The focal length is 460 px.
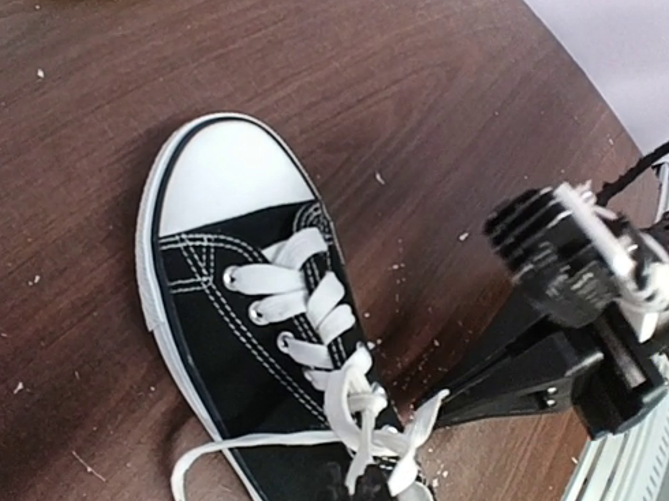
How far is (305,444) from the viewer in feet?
0.561

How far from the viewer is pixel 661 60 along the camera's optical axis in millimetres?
455

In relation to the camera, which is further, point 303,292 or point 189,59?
point 189,59

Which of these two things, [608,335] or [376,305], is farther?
[376,305]

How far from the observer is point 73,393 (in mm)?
167

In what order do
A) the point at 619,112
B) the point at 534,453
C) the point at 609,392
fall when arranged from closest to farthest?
the point at 609,392
the point at 534,453
the point at 619,112

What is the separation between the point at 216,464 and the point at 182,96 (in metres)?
0.189

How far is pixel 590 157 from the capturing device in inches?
16.30

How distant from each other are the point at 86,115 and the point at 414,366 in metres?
0.220

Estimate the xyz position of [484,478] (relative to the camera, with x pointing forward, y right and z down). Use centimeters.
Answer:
(24.1, 8.8, 13.6)

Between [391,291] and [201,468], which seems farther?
[391,291]

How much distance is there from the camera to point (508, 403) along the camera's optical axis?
7.89 inches

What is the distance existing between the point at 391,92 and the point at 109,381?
0.826 ft

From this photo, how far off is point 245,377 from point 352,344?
0.045 meters

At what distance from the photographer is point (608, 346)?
16.5 centimetres

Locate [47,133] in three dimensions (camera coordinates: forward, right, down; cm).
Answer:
(19.4, -14.3, -5.8)

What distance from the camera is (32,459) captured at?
150mm

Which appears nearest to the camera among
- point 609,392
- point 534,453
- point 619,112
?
point 609,392

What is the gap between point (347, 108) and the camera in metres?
0.283

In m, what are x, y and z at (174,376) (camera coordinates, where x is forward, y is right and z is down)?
(0.178, -0.066, 0.052)

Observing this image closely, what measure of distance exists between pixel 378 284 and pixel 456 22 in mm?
279

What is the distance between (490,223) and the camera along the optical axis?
13.2 centimetres

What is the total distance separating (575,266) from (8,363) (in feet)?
0.695
